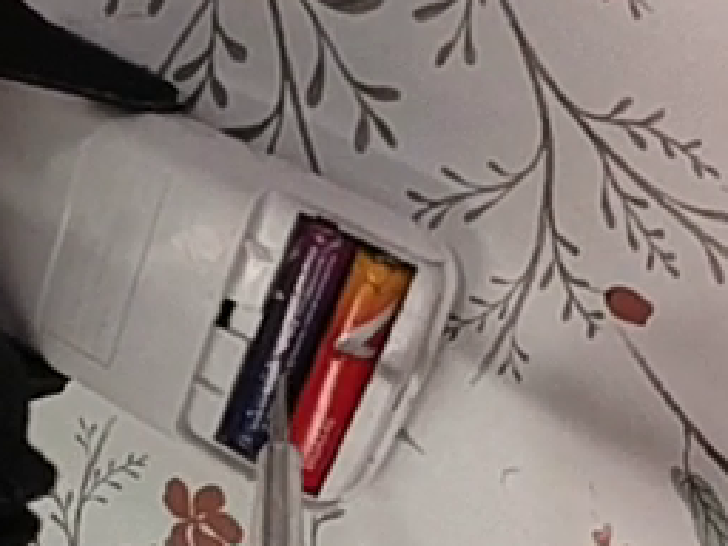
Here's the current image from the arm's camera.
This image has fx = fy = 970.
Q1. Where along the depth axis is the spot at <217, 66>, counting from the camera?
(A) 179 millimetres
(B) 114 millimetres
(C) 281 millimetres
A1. (A)

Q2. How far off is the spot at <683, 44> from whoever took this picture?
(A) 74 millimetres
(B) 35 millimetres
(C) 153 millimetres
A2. (C)

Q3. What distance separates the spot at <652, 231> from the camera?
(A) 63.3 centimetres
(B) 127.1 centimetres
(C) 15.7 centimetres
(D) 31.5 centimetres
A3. (C)

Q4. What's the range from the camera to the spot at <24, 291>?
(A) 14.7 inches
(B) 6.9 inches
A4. (B)

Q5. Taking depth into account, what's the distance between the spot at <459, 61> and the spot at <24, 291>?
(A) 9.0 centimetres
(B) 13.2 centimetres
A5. (A)

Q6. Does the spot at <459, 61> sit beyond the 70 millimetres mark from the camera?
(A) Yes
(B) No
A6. (A)

